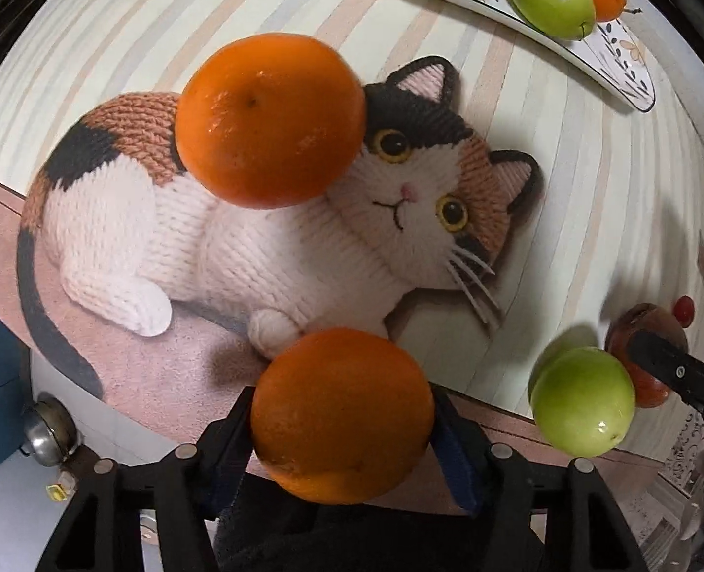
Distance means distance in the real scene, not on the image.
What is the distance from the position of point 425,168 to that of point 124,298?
146mm

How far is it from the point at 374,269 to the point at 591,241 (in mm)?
135

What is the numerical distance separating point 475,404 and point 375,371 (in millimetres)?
78

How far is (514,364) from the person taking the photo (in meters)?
0.14

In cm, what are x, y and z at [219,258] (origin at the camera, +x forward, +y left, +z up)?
(11.5, 5.4, 1.2)

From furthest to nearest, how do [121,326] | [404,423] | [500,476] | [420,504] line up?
[420,504] → [121,326] → [404,423] → [500,476]

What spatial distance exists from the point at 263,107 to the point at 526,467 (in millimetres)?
119

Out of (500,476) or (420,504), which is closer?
(500,476)

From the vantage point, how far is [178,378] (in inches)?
4.58

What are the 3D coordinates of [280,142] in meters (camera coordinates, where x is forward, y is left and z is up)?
(0.072, 0.018, 0.038)

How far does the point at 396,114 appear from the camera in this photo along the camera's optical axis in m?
0.12

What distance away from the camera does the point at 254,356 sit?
0.12 m

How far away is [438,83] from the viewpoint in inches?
4.65

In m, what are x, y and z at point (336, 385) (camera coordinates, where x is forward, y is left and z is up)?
(0.085, 0.004, -0.029)

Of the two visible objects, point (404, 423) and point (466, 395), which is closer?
point (404, 423)

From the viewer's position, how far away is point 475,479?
0.06 metres

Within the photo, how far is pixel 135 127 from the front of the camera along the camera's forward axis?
4.04 inches

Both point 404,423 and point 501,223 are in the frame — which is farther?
point 501,223

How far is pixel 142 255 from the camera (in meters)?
0.11

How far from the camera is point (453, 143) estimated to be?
122 millimetres

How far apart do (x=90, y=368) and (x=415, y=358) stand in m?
0.17

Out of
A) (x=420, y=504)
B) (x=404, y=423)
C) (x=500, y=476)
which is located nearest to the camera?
(x=500, y=476)

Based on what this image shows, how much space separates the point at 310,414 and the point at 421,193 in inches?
3.78
